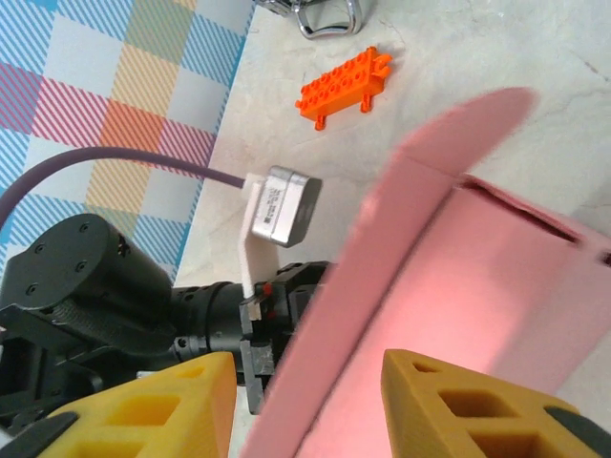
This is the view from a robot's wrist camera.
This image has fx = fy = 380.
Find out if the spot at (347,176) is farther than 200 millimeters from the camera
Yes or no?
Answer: Yes.
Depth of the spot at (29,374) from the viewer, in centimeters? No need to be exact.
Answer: The spot at (29,374) sits about 22 centimeters away.
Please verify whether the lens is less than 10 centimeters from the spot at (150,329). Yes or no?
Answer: No.
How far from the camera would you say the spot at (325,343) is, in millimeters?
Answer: Roughly 125 millimeters.
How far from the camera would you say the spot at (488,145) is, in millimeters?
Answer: Close to 113 millimeters.
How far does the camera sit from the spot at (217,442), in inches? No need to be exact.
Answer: It's roughly 3 inches from the lens.
